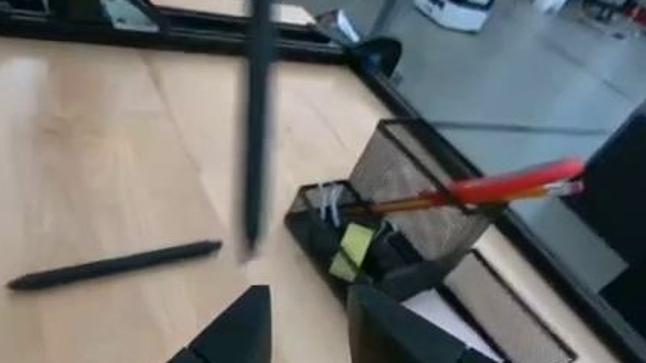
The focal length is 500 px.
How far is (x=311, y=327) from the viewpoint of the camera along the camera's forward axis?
0.340m

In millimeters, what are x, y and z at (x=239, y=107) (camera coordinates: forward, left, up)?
(524, 89, 78)

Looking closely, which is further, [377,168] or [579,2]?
[579,2]

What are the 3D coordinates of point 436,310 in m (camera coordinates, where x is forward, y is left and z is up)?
(0.388, -0.086, -0.100)

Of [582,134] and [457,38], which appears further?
[457,38]

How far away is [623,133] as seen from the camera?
2.625m

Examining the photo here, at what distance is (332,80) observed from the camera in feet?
2.188

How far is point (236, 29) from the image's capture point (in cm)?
62.8

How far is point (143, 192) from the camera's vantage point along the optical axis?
0.373m

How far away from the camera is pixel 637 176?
8.406 ft

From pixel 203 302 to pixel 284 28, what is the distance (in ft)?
1.530

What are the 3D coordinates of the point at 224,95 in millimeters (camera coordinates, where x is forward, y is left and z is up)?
(532, 107, 93)

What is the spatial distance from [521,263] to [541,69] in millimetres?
4359

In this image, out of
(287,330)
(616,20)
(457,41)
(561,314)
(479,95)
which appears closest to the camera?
(287,330)

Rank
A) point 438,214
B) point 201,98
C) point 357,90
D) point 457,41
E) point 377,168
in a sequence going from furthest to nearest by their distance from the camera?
point 457,41 > point 357,90 > point 201,98 > point 377,168 > point 438,214

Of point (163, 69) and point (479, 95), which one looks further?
point (479, 95)

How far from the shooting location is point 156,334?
0.938ft

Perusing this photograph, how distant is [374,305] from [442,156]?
1.013 ft

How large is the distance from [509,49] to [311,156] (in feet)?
14.678

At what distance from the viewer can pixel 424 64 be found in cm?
348.6

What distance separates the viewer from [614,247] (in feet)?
8.604

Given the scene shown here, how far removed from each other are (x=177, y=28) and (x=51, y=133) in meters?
0.241

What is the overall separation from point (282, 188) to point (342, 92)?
0.242 meters
